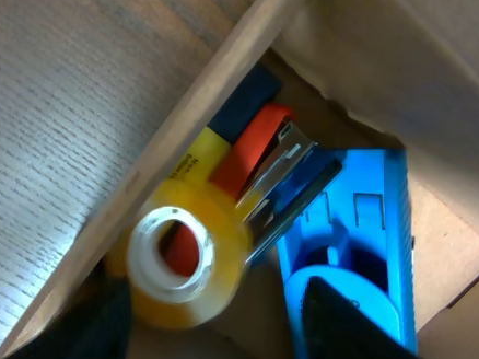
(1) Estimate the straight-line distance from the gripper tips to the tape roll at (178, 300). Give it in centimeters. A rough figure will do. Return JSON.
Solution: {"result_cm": 5}
